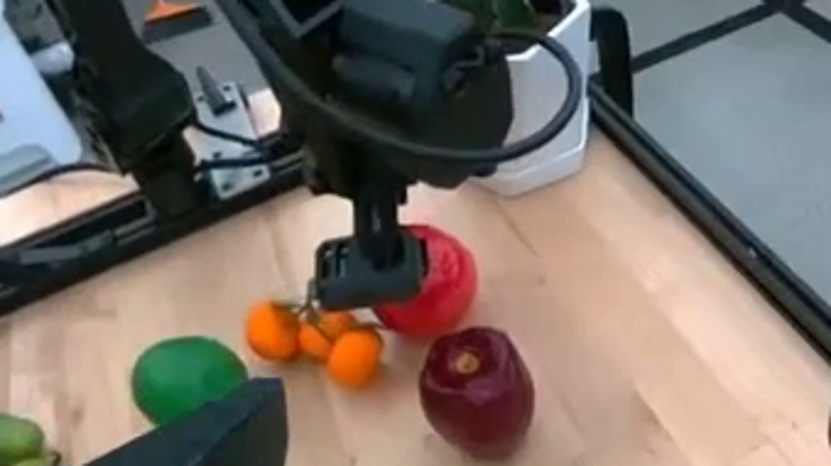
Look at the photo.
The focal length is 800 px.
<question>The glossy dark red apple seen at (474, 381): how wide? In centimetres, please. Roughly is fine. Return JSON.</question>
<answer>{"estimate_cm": 7}</answer>
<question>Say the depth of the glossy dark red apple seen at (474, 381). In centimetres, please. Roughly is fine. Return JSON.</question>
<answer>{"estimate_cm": 45}</answer>
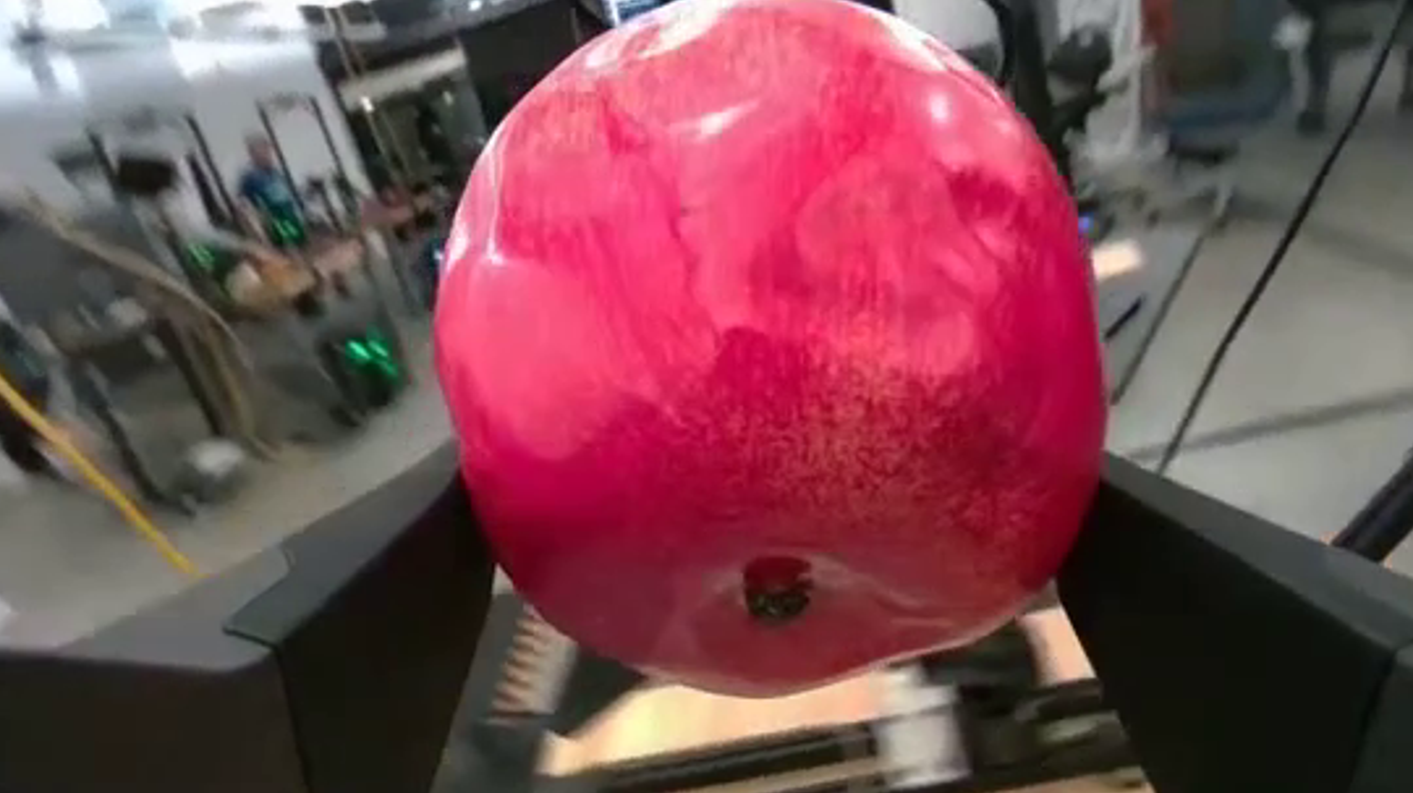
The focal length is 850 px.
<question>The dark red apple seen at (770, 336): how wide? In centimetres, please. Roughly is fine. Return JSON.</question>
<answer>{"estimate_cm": 6}</answer>
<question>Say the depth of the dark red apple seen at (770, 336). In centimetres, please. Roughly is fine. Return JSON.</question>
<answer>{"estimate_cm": 7}</answer>
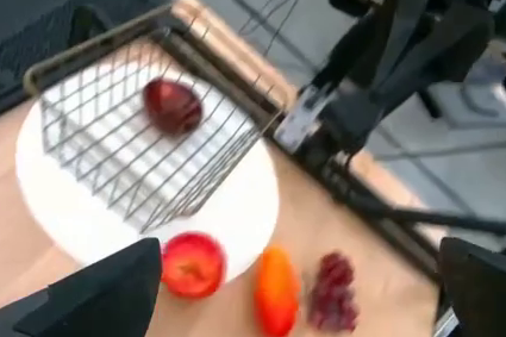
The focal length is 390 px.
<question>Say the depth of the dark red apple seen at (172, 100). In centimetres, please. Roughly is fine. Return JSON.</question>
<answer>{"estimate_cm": 52}</answer>
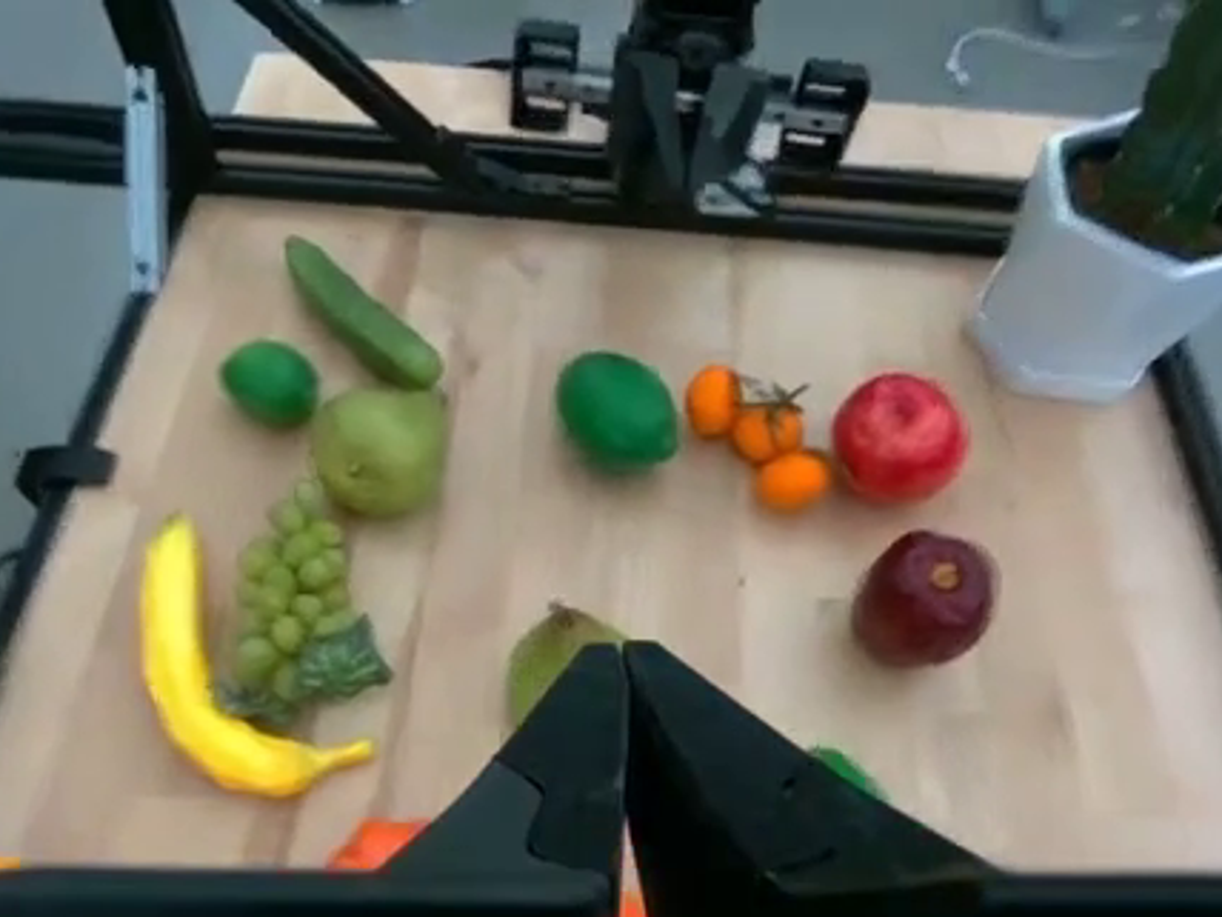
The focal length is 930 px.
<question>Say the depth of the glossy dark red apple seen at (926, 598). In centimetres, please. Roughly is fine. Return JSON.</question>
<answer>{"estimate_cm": 47}</answer>
